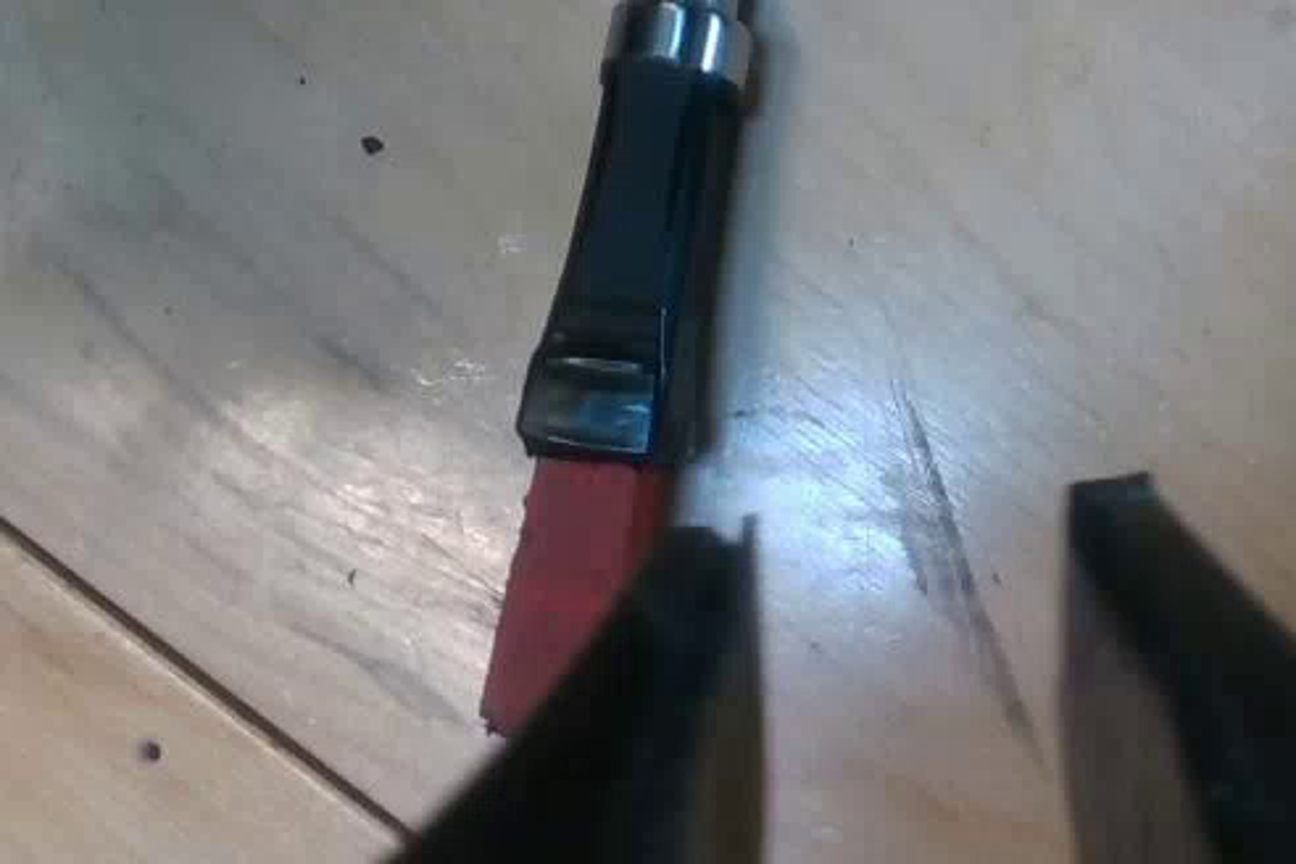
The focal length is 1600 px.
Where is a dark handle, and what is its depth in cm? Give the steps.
Position in the image: (617, 370)
Endpoints: (599, 456), (682, 69)
Span in the image = √((682 - 599)² + (456 - 69)²) = 396 px
Physical span ≈ 6.9 cm
Depth = focal length × physical span / span in the image = 1600 × 6.9 / 396 = 27.9 cm
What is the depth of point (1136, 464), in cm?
28.9
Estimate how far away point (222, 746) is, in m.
0.30
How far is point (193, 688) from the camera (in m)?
0.30
